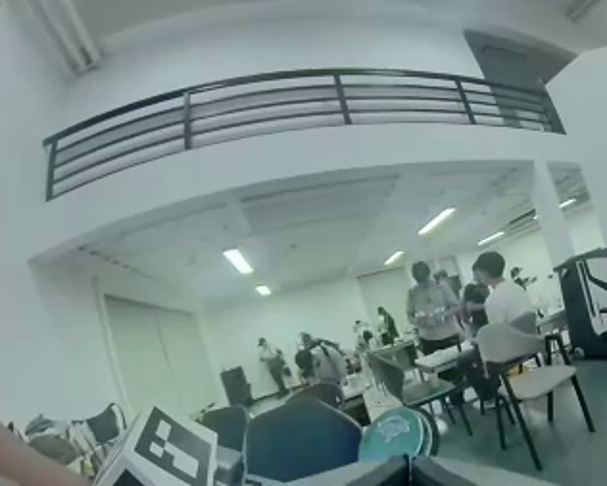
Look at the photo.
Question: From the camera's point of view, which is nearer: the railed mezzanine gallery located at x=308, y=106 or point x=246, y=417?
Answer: point x=246, y=417

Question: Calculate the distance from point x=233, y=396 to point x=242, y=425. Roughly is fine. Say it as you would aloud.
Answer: nineteen feet

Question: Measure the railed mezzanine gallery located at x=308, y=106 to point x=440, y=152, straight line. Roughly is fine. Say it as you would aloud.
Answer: five feet

